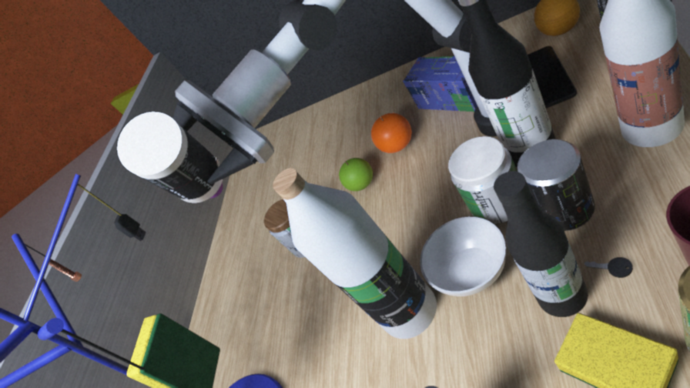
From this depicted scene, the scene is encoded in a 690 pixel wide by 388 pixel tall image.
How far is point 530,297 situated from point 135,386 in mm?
624

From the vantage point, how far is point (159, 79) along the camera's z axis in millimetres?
1077

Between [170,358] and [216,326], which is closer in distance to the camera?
[170,358]

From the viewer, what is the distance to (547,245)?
1.652ft

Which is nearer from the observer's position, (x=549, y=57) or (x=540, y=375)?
(x=540, y=375)

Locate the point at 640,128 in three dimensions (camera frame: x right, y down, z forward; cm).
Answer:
(39.1, -8.7, 66.0)

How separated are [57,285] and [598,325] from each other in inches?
28.77

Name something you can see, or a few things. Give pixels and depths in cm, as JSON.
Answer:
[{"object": "box", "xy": [439, 85], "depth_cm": 88.6}, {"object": "bottle", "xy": [169, 157], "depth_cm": 50.2}, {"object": "key", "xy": [614, 266], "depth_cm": 60.4}, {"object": "bowl", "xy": [463, 256], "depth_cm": 72.0}]

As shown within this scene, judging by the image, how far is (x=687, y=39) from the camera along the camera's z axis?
5.003 feet

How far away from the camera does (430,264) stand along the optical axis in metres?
0.716

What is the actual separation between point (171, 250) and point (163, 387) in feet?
1.480

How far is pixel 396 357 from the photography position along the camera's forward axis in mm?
682

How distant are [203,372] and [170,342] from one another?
5.9 centimetres

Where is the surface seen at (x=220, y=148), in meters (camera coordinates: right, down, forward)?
(-0.299, -0.110, 1.197)

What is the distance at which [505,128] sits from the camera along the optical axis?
706 mm

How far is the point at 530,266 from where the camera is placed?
0.527 metres

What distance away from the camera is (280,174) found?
529 millimetres

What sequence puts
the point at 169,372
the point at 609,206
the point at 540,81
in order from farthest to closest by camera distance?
the point at 540,81, the point at 609,206, the point at 169,372
